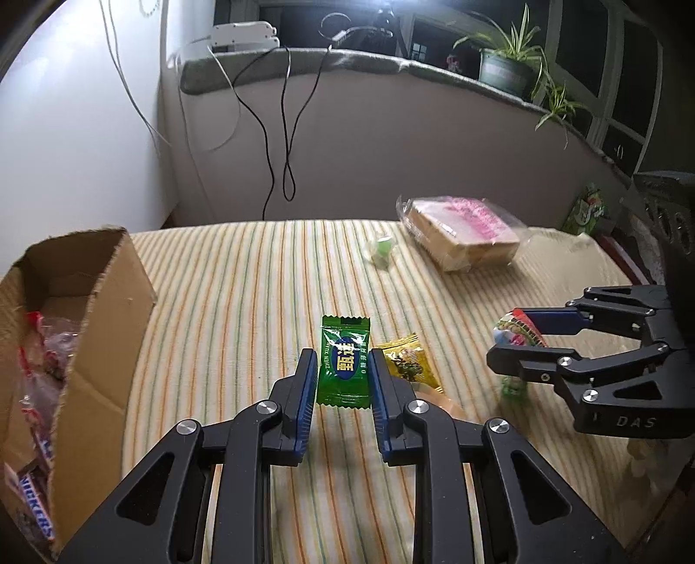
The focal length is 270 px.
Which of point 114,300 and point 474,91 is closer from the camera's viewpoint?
point 114,300

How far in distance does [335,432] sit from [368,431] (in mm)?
18

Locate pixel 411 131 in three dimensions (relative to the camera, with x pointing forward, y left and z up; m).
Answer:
(0.463, -0.139, 0.318)

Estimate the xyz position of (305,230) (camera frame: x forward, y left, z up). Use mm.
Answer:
(241, 34, 54)

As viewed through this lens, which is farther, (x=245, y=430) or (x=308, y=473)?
(x=308, y=473)

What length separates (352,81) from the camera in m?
0.381

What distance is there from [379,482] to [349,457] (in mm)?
21

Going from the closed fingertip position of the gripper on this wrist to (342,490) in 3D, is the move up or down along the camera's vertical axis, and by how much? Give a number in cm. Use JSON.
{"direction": "down", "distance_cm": 6.4}

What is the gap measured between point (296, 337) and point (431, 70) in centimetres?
53.9

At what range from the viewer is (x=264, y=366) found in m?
0.147

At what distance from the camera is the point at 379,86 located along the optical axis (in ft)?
1.285

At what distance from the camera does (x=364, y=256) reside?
0.734ft

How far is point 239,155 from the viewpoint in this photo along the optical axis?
464 mm

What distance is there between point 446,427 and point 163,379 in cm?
15.3

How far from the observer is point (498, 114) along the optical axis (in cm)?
43.0

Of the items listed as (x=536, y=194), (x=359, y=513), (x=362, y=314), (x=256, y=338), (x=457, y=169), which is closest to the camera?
(x=359, y=513)

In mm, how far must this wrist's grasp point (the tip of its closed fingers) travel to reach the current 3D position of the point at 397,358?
39

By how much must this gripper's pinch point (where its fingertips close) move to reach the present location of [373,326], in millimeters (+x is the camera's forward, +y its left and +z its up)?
(45, -21, 9)

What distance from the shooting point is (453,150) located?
1.632 ft

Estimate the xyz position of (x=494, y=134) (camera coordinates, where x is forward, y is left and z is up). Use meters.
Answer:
(0.467, -0.349, 0.354)

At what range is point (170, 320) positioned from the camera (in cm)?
15.9

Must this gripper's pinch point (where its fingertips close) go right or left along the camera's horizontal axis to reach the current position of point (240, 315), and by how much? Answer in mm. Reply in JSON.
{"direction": "left", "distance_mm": 68}

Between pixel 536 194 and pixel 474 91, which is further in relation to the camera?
pixel 536 194

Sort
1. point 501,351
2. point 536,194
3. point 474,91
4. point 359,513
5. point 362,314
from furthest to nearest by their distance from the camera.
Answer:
1. point 536,194
2. point 474,91
3. point 362,314
4. point 501,351
5. point 359,513

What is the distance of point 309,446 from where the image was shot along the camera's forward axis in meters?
0.119

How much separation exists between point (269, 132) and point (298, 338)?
44.7cm

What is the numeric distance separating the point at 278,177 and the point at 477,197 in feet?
1.583
